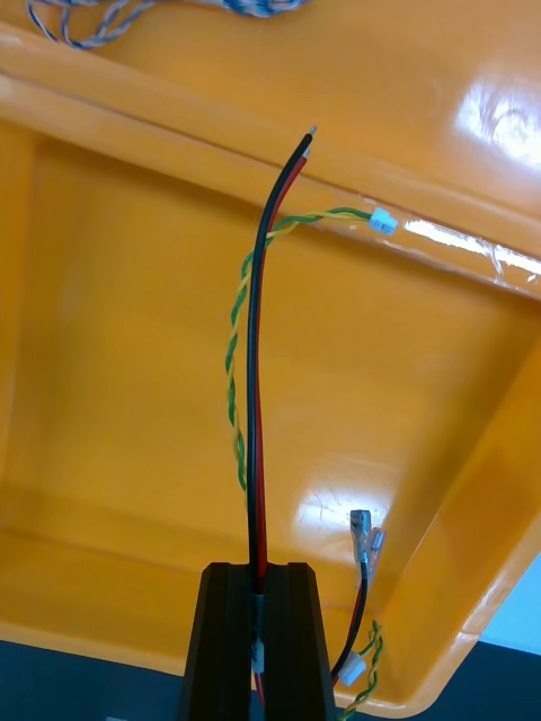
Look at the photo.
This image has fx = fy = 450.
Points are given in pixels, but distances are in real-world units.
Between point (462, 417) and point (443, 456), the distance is 1.2 in.
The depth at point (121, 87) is 6.3 in.
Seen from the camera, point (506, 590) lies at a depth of 10.2 in.
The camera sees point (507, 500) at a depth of 10.4 in.
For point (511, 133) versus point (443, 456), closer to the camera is point (511, 133).
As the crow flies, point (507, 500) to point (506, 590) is 2.0 in.
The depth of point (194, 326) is 10.4 in.
